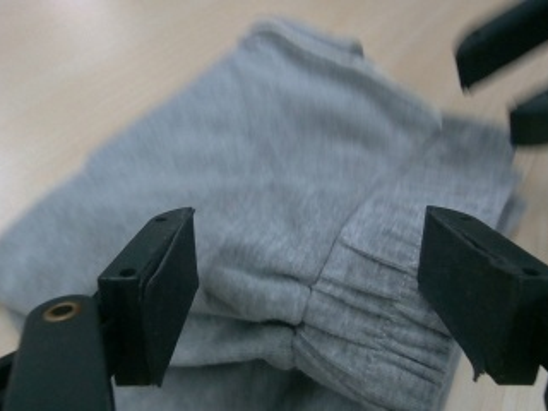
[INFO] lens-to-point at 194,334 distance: 13.7 cm.
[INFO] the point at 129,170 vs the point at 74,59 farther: The point at 74,59.
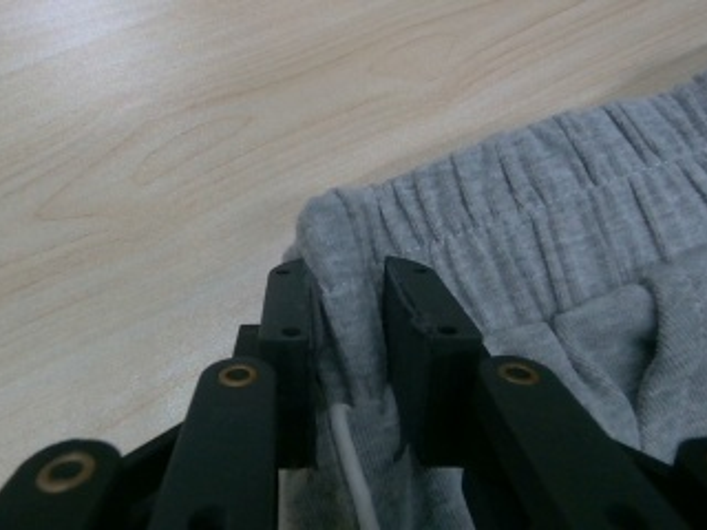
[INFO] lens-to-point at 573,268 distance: 10.5 cm.
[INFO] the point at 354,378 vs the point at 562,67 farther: The point at 562,67.
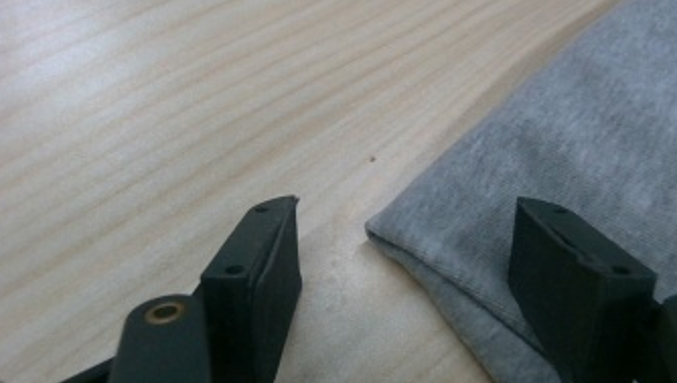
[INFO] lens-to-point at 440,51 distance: 15.6 cm.
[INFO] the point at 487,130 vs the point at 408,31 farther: The point at 408,31.
